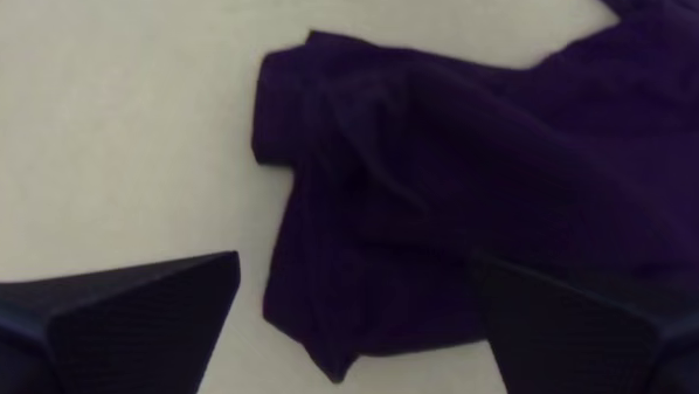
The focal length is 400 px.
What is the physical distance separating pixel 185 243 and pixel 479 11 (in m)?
0.224

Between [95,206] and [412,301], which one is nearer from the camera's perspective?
[412,301]

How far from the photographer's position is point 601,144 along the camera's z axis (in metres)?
0.197

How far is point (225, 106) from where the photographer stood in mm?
212

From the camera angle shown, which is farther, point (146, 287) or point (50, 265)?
point (50, 265)

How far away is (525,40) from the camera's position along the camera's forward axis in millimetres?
225

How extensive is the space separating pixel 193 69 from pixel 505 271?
0.203 m

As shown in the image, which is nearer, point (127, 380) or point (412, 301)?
point (127, 380)

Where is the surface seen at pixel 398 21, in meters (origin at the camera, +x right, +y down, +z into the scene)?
(0.029, -0.105, 0.224)

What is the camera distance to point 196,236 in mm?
201

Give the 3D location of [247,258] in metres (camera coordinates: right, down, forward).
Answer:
(-0.052, 0.032, 0.200)

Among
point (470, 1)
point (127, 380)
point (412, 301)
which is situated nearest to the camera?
point (127, 380)

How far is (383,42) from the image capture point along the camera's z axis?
0.222m

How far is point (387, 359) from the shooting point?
0.634 feet

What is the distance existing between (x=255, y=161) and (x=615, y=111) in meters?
0.210

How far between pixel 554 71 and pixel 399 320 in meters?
0.163

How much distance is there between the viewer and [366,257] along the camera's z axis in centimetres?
17.7

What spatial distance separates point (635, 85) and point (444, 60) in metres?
0.126

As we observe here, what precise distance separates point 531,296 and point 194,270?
0.234ft

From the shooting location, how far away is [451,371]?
192mm

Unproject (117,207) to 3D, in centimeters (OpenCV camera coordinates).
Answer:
(-13.1, 0.8, 20.1)

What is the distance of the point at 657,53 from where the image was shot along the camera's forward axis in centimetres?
19.9

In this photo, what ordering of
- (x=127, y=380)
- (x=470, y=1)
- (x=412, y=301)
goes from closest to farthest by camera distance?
(x=127, y=380), (x=412, y=301), (x=470, y=1)
